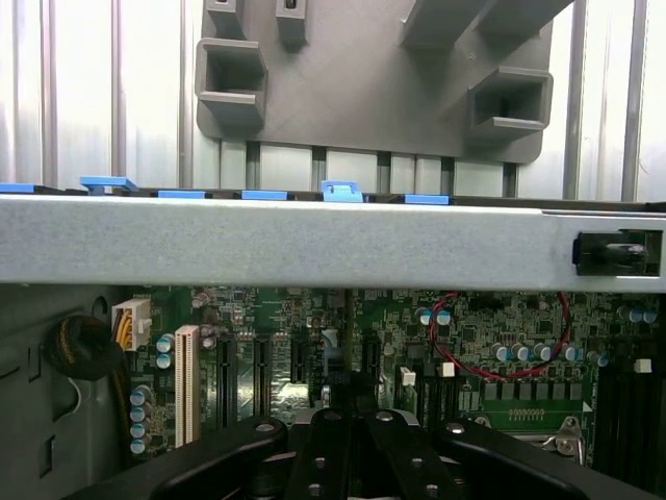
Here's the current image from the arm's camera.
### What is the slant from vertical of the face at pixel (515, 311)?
88 deg

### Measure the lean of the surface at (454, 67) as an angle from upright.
89 deg

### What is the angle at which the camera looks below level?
86 deg

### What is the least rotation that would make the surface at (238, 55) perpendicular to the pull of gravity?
83 deg

